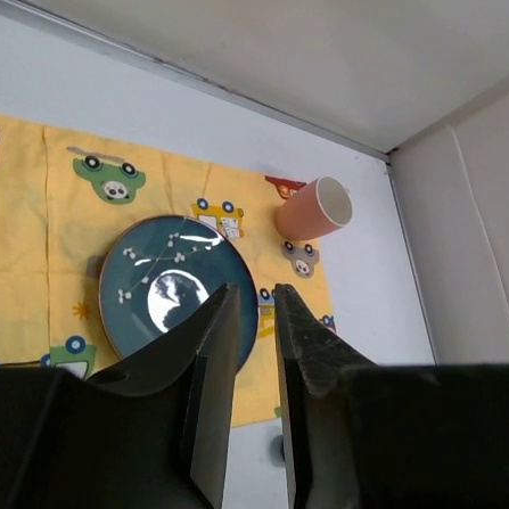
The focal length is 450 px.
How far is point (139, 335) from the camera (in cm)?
48.4
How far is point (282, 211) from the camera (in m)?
0.696
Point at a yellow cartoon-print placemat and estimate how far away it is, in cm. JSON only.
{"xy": [19, 206], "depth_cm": 45.5}
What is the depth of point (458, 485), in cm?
2.9
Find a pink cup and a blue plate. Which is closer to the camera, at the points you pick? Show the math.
Pink cup: pixel (320, 207), depth ≈ 63.3 cm
Blue plate: pixel (169, 263), depth ≈ 54.4 cm
Depths: 54.4 < 63.3
Closer to the camera: blue plate
